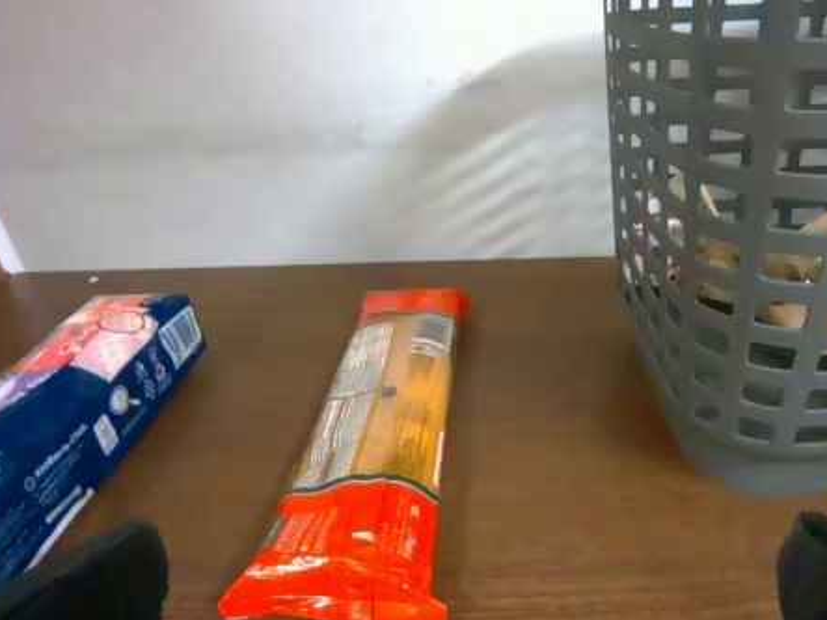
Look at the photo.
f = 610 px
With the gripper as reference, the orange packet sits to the left.
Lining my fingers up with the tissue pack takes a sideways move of 23.7 cm left.
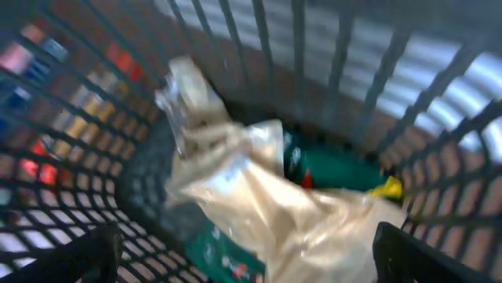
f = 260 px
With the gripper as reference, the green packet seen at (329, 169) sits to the right.
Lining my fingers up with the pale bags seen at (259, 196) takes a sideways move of 0.9 cm right.
